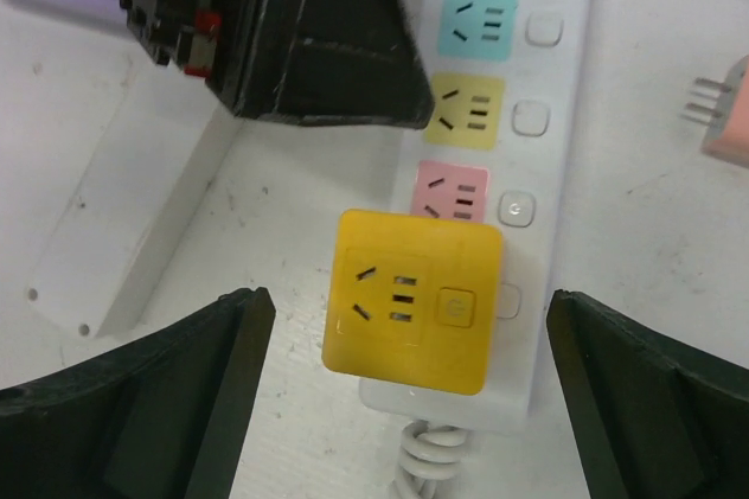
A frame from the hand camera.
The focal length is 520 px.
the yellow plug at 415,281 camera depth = 18 cm
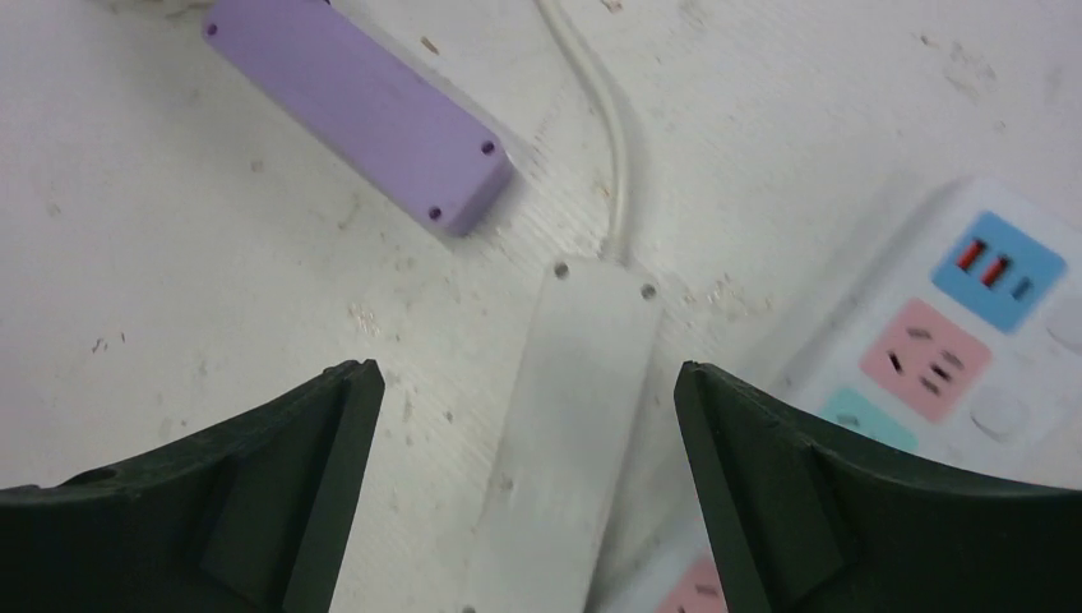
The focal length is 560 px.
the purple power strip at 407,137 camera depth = 24 cm
